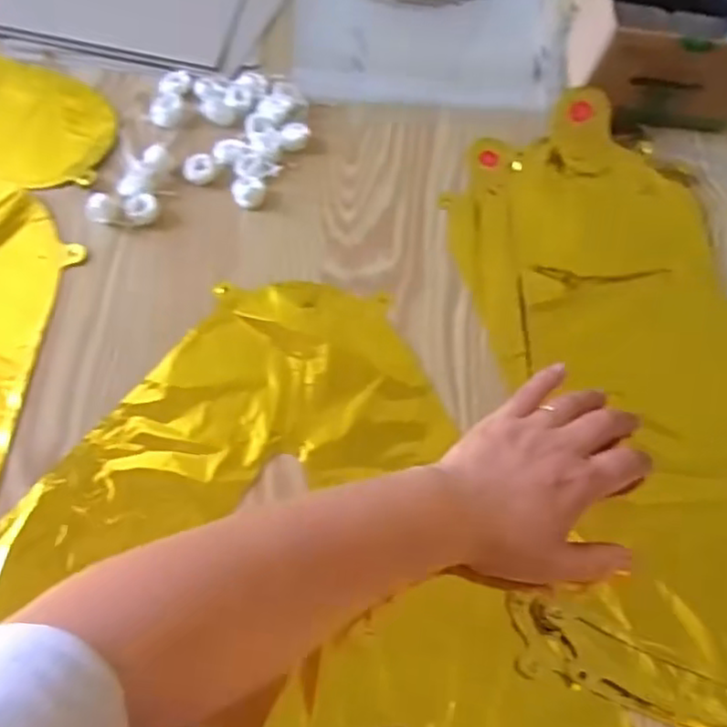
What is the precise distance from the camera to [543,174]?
55.3 centimetres

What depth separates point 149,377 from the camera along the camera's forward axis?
41.8cm

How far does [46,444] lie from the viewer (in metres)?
0.387

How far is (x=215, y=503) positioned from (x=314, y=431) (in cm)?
7.6

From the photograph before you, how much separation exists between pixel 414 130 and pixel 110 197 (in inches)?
9.46

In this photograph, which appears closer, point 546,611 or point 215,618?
point 215,618

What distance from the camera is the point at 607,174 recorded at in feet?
1.822

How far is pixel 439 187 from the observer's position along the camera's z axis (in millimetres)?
535

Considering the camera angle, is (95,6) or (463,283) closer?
(463,283)

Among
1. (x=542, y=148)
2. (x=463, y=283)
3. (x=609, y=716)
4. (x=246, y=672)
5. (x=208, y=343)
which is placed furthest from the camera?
(x=542, y=148)

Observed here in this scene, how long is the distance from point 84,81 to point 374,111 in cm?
23.3

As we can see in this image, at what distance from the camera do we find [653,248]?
0.527 metres

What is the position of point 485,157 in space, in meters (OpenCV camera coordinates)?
(0.089, -0.153, 0.558)

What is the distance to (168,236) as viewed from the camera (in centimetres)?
47.7

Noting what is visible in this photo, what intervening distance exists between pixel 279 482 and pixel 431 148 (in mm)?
299

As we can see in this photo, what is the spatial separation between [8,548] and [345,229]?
313 mm

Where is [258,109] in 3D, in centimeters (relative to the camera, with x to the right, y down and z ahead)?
(-8.3, -19.2, 54.1)

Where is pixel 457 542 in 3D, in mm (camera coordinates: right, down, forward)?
(47, 92, 344)

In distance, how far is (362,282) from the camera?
483 mm

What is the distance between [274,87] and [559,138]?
223 millimetres

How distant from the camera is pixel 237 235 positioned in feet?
1.602

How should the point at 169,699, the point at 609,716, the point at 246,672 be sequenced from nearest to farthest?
the point at 169,699 → the point at 246,672 → the point at 609,716

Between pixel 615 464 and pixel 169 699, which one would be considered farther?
pixel 615 464
